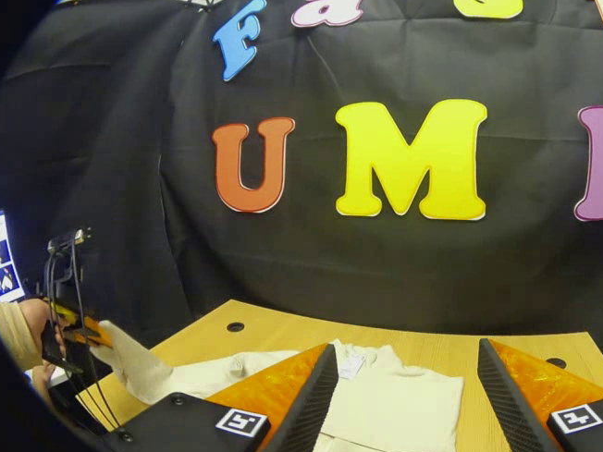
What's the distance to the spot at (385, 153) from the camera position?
66.9 centimetres or so.
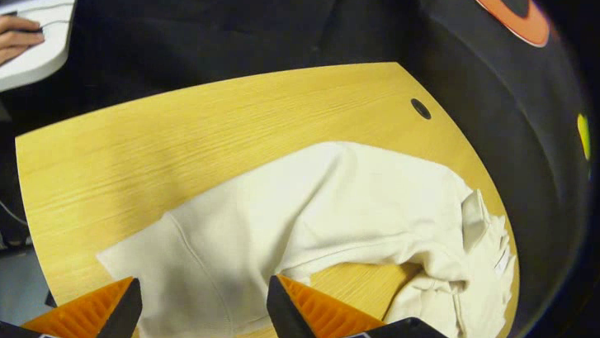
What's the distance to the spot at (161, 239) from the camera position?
15.6 centimetres or so.
